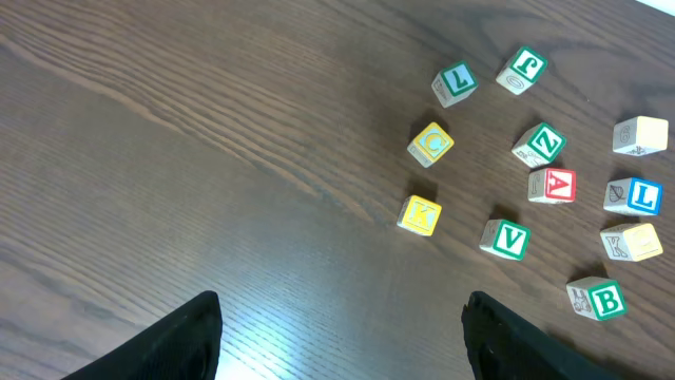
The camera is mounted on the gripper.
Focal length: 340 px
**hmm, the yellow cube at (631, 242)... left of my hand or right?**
Right

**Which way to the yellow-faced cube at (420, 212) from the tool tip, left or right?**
Right

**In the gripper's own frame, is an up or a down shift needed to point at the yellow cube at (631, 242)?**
Down

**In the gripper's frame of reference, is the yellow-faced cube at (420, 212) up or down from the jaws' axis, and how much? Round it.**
3 inches down

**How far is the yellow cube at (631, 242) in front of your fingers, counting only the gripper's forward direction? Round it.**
8 inches

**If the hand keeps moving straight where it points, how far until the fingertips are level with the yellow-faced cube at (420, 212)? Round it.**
8 inches

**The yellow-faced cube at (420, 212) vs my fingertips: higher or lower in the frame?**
Higher

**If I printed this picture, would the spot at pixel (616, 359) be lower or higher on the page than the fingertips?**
Lower

